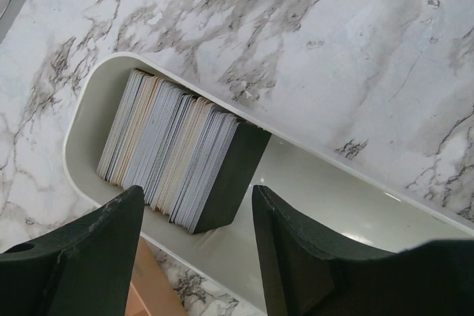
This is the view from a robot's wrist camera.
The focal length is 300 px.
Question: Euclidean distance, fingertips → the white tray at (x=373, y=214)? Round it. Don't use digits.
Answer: fifteen centimetres

